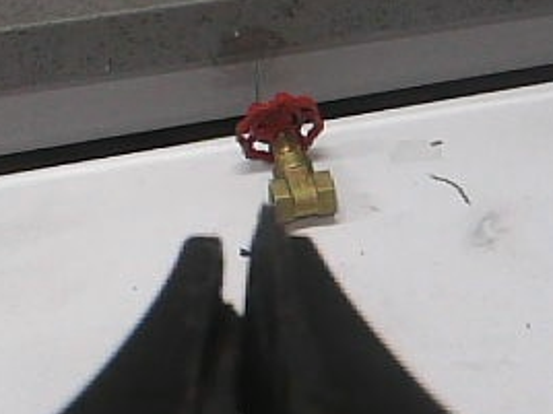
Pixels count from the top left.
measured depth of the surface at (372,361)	9.6 centimeters
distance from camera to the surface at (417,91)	65.3 centimeters
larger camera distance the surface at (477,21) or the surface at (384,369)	the surface at (477,21)
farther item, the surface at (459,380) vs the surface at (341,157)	the surface at (341,157)
